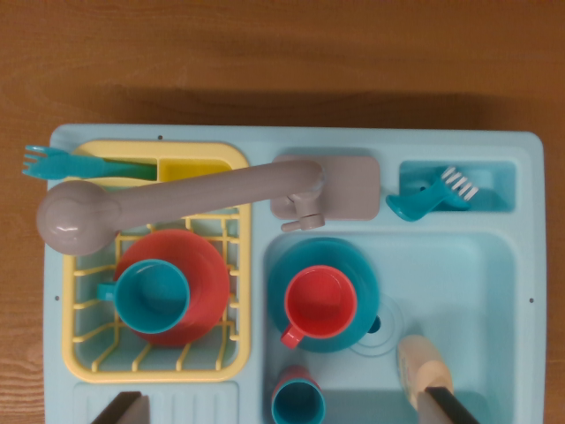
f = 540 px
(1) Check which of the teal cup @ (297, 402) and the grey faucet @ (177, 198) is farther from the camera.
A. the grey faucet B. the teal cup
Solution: B
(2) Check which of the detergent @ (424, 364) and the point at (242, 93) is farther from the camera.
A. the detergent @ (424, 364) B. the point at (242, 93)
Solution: B
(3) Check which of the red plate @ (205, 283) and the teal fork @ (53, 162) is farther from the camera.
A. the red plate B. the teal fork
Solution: A
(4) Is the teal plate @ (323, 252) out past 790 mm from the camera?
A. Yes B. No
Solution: B
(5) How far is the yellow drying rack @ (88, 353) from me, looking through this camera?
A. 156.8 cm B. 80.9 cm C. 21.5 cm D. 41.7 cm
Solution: D
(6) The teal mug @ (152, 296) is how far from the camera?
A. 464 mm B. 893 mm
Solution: A
